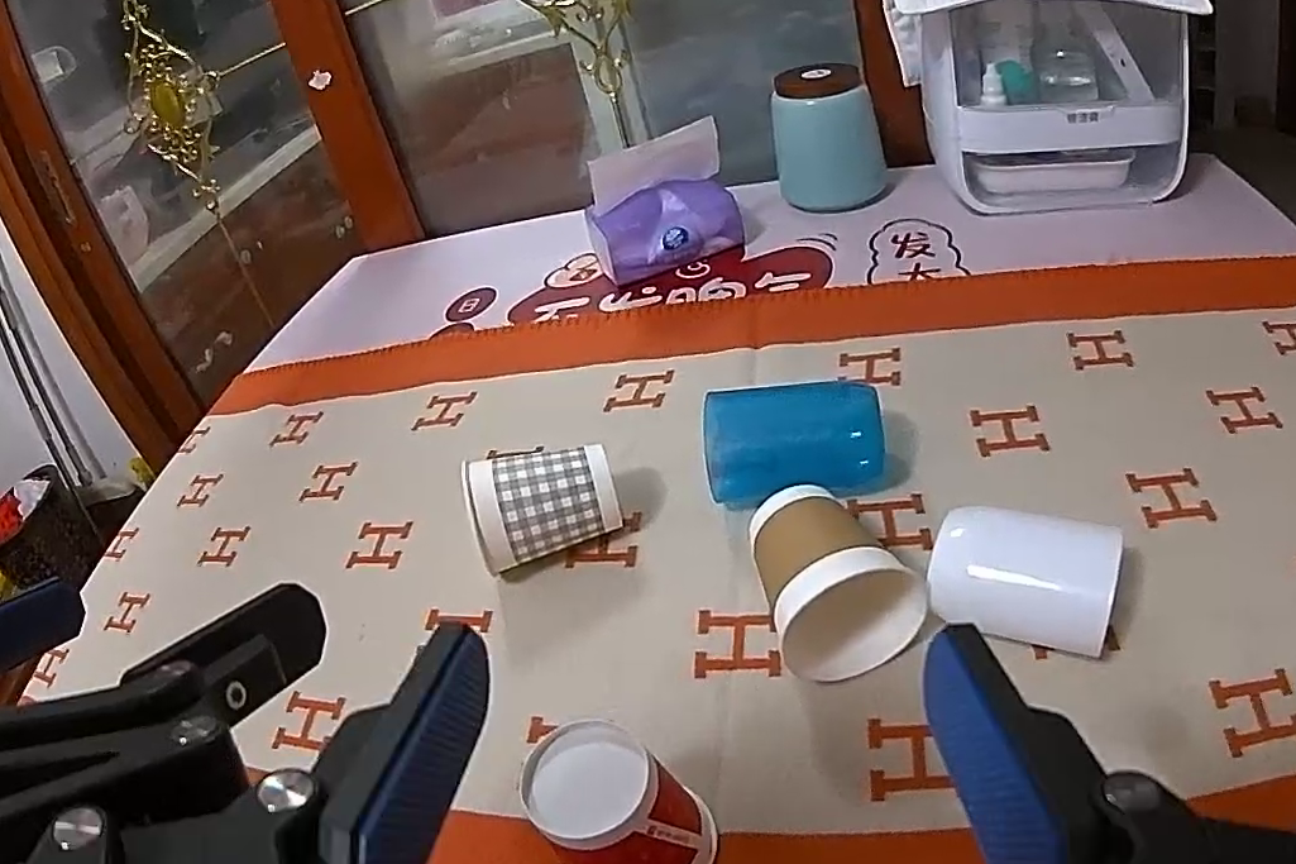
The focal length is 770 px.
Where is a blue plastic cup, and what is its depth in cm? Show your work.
Position in the image: (769, 442)
Opposite edges: (705, 451), (884, 435)
Span in pixels = sqrt((884 - 705)^2 + (451 - 435)^2) = 180 px
Real span: about 10.2 cm
Depth = focal length * real span / span in pixels = 770 * 10.2 / 180 = 43.6 cm
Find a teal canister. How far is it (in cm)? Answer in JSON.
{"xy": [826, 151], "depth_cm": 71.7}
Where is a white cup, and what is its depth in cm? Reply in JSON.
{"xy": [1036, 578], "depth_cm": 32.6}
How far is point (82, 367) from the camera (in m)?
1.151
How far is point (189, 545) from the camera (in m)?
0.555
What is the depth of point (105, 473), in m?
1.339
